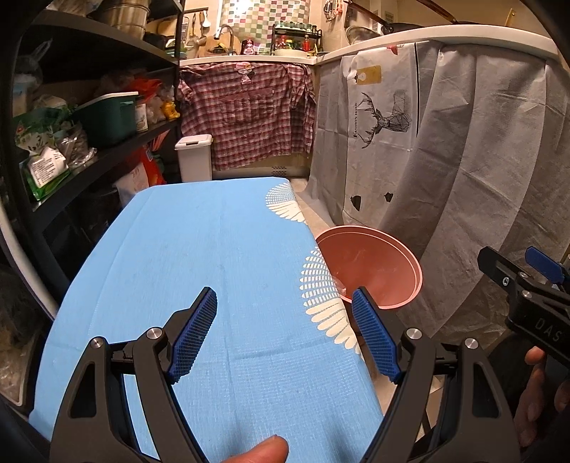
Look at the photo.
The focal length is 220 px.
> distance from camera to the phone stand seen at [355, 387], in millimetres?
not in this picture
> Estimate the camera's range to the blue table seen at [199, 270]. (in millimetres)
329
